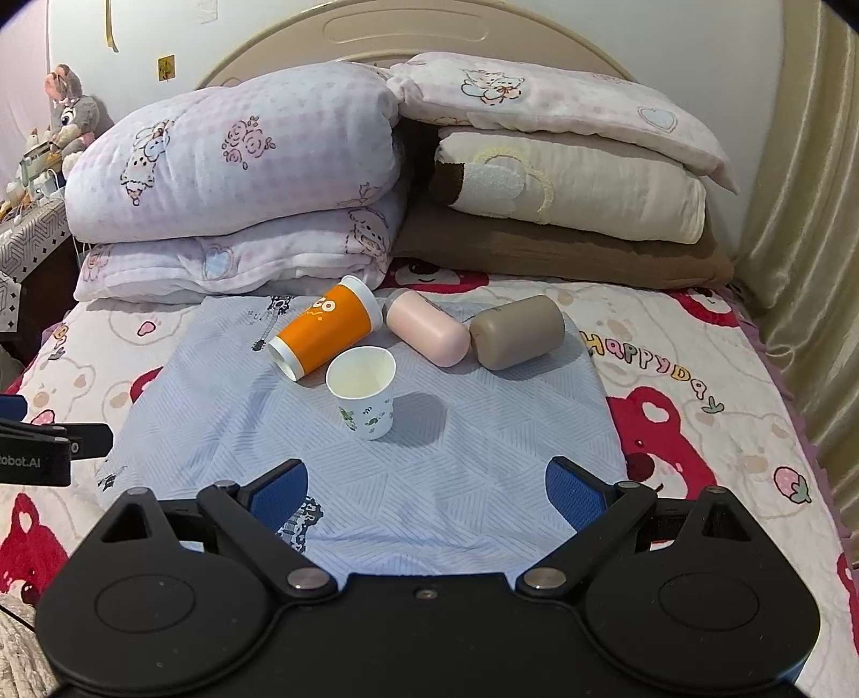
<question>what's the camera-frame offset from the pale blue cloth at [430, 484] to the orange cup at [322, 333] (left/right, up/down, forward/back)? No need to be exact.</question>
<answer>5 in to the left, 6 in up, 3 in forward</answer>
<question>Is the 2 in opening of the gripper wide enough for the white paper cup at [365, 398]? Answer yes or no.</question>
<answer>no</answer>
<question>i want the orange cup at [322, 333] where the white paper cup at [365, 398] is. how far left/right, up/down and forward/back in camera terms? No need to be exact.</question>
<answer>3 in to the right, 3 in down, 4 in back</answer>
